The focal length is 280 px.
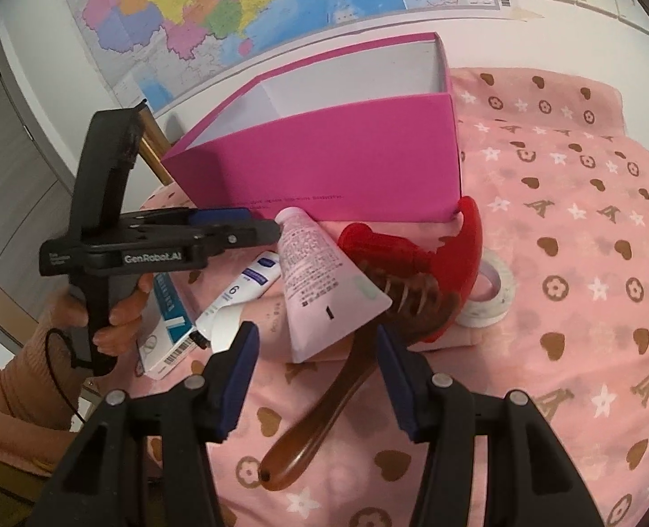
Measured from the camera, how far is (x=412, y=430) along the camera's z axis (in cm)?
6.3

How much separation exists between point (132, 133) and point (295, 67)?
0.301 meters

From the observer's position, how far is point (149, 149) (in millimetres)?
459

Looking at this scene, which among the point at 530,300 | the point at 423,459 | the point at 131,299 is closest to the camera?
the point at 423,459

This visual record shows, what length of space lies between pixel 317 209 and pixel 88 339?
0.740 ft

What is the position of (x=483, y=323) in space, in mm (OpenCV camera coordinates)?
(91, 35, 137)

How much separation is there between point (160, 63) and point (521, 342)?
738 mm

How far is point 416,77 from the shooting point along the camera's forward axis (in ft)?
0.984

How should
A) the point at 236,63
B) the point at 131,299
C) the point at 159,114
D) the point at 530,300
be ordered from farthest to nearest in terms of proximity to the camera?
the point at 159,114 > the point at 236,63 > the point at 131,299 > the point at 530,300

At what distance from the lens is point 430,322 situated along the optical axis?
11.8cm

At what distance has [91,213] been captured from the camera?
0.118 meters

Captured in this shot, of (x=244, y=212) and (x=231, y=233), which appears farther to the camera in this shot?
(x=244, y=212)

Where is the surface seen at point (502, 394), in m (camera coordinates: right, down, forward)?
(0.095, 0.070, 0.112)

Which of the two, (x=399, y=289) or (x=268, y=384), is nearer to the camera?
(x=399, y=289)

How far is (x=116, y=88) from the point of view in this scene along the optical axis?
1.600ft

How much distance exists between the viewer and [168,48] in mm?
375

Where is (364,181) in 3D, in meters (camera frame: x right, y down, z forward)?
(0.030, -0.060, 0.197)

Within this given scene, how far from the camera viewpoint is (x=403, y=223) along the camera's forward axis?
0.218 metres

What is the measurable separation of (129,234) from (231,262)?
0.133 m

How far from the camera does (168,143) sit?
48.9 centimetres

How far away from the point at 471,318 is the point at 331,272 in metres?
0.084

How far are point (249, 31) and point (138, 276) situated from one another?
1.408 feet

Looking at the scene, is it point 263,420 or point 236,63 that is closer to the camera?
point 263,420
